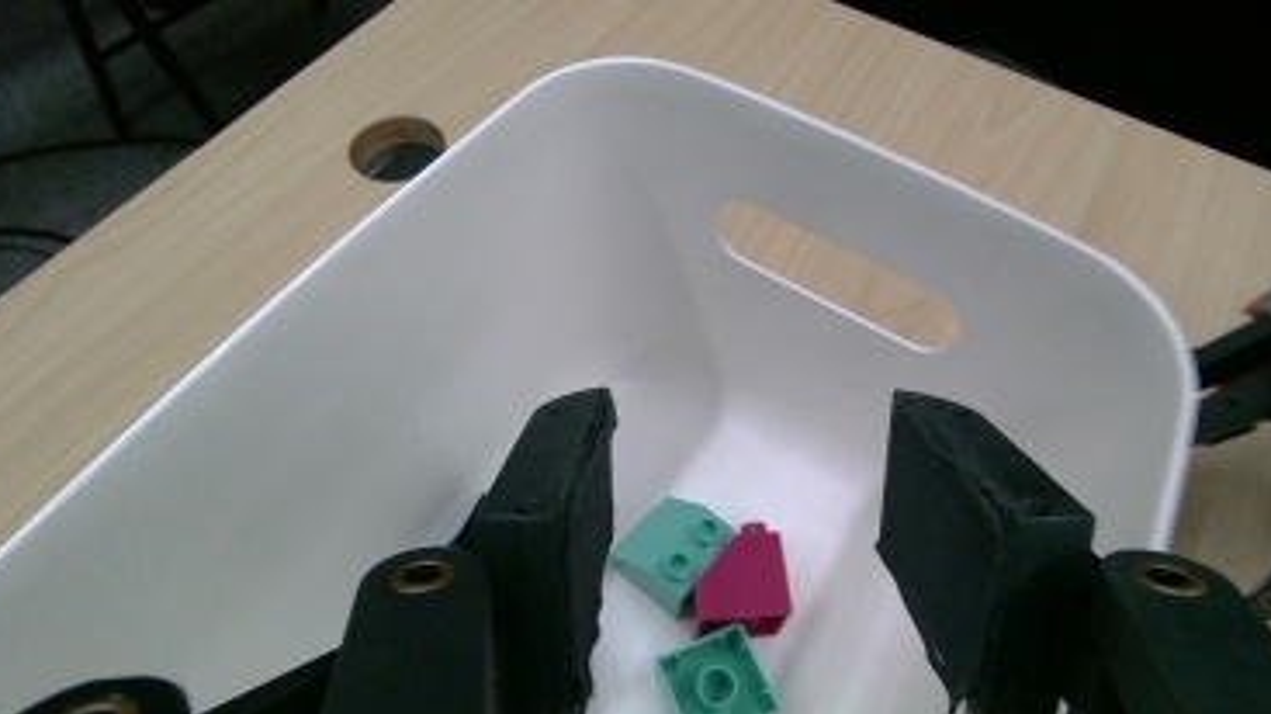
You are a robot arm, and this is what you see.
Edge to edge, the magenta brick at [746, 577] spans twenty-nine millimetres.
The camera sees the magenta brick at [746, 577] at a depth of two hundred fifty-four millimetres.
